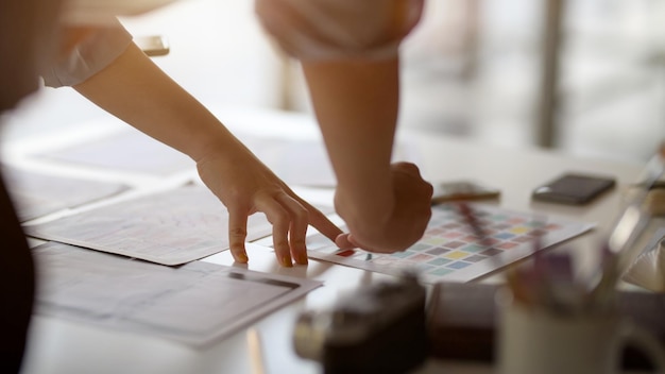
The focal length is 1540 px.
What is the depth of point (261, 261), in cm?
151.2
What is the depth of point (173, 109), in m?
1.577
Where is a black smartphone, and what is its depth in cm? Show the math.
Location: (574, 188)
Opposite edges: (532, 194), (615, 183)
Size in pixels = √((615 - 532)² + (194 - 183)²) = 84 px
True size ≈ 9.7 cm
Depth = focal length · true size / size in pixels = 1540 · 9.7 / 84 = 177.8 cm
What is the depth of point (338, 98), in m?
1.292
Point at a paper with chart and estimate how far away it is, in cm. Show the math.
Location: (458, 244)
Opposite edges: (311, 257), (592, 227)
Size in pixels = √((592 - 311)² + (257 - 227)²) = 283 px
True size ≈ 28.5 cm
Depth = focal length · true size / size in pixels = 1540 · 28.5 / 283 = 155.1 cm
